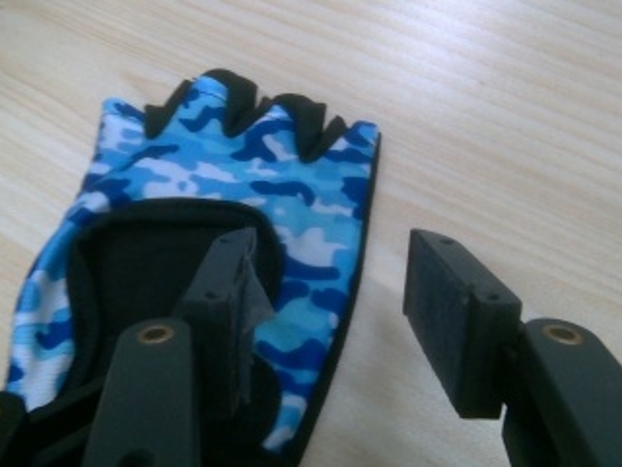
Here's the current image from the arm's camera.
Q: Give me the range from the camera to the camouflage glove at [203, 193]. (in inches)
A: 4.3 inches from the camera.
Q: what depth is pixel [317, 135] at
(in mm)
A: That's 137 millimeters.
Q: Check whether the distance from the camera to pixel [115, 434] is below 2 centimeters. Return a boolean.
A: False
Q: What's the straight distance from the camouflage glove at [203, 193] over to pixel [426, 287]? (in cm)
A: Around 6.0 centimeters.
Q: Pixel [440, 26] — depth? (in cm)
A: Close to 16.9 centimeters.
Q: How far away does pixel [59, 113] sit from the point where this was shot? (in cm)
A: Roughly 14.5 centimeters.
